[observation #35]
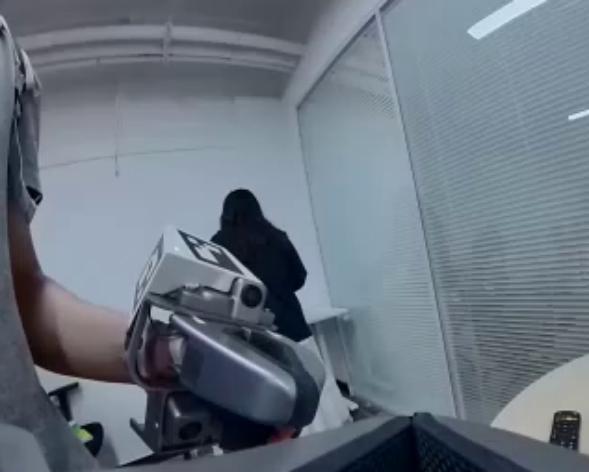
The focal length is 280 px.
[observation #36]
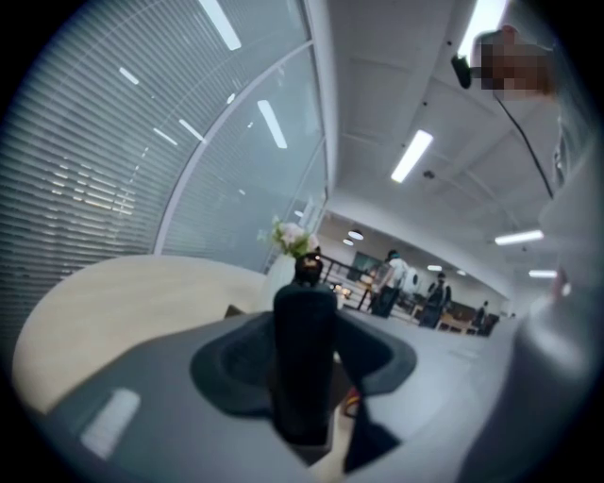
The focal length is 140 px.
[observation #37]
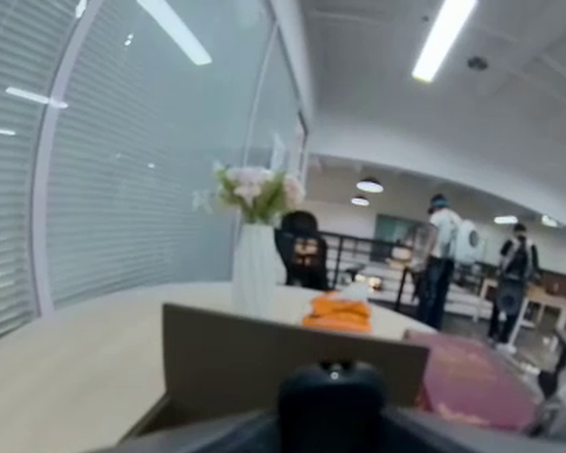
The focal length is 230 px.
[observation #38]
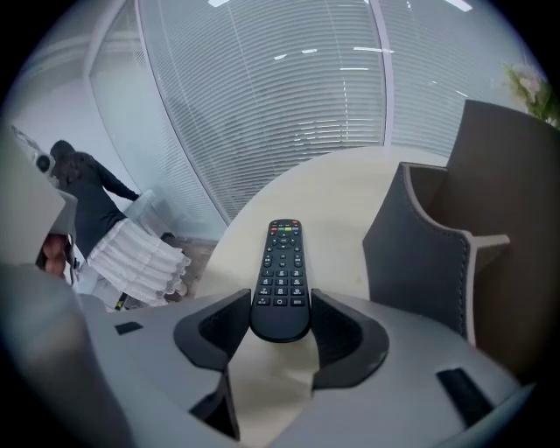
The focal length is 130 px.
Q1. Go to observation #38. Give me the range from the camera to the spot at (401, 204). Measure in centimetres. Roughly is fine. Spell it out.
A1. eight centimetres

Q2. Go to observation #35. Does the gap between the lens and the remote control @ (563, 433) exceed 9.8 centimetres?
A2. yes

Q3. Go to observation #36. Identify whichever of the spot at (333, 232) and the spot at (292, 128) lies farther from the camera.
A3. the spot at (333, 232)

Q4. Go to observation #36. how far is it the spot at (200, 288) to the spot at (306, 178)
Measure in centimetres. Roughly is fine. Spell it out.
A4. one hundred fifty-nine centimetres

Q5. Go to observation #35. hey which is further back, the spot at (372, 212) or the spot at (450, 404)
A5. the spot at (372, 212)

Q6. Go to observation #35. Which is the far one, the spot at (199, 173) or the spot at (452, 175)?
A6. the spot at (199, 173)

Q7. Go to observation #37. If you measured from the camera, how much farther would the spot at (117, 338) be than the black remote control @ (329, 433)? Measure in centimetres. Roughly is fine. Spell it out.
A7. thirty centimetres

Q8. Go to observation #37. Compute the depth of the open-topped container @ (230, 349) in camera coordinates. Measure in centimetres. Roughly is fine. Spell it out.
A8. twelve centimetres

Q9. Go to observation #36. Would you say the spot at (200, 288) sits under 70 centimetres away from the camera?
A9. yes

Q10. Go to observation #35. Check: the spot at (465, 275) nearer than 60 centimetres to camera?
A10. no

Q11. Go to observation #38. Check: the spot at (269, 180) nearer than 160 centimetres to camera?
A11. yes

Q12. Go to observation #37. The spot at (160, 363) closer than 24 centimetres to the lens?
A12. no

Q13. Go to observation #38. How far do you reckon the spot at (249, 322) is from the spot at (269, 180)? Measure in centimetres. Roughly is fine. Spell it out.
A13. seventy-one centimetres

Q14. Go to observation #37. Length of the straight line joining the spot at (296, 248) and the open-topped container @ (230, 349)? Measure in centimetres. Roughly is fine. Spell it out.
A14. one hundred forty-nine centimetres

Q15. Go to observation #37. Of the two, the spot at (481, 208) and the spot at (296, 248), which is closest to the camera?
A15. the spot at (296, 248)

